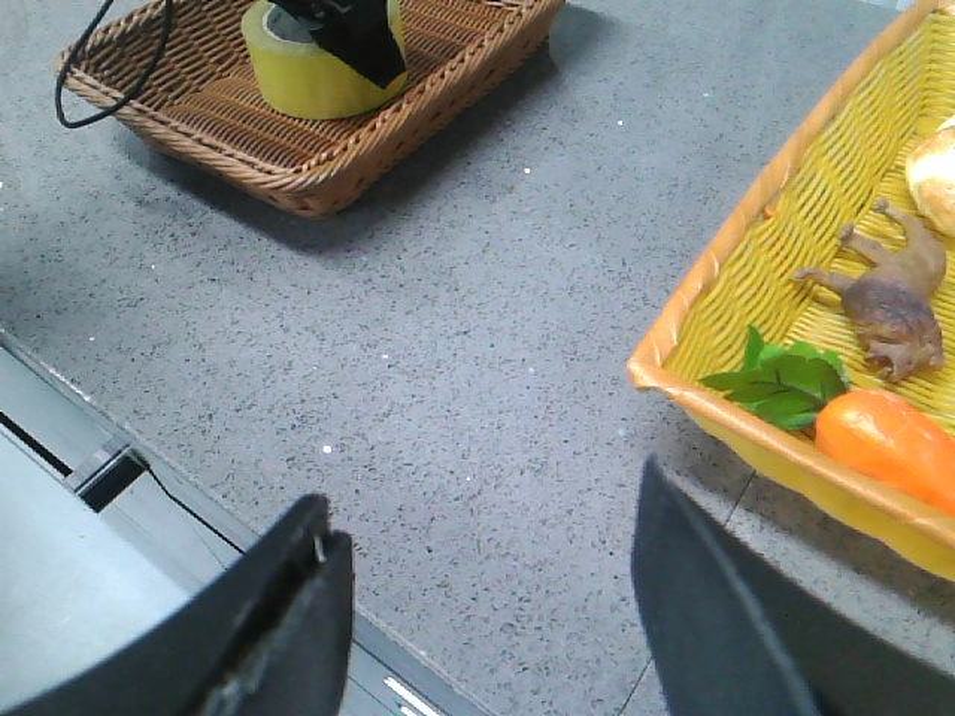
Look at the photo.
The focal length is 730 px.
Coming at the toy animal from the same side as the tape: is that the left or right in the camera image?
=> left
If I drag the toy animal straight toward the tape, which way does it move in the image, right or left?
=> left
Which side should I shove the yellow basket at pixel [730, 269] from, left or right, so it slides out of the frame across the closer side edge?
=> left
